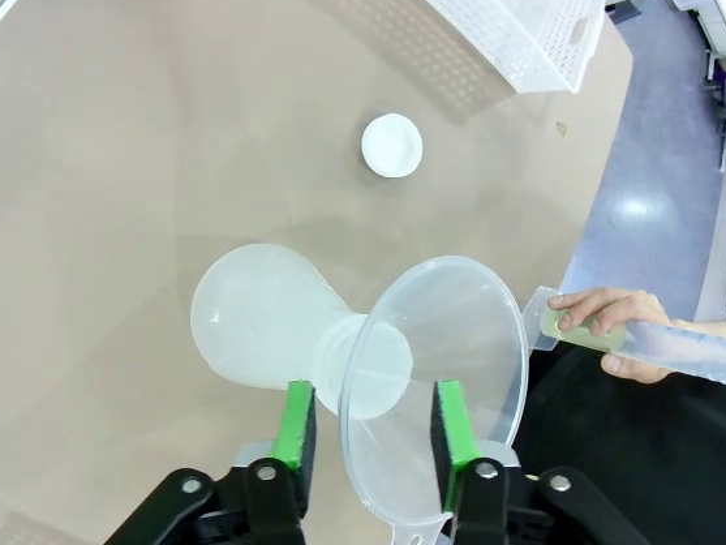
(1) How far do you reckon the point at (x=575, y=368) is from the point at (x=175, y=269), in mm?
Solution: 477
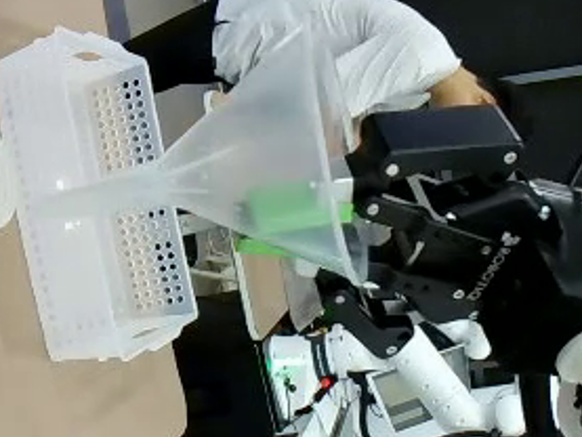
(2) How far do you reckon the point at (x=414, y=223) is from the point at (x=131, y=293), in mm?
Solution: 572
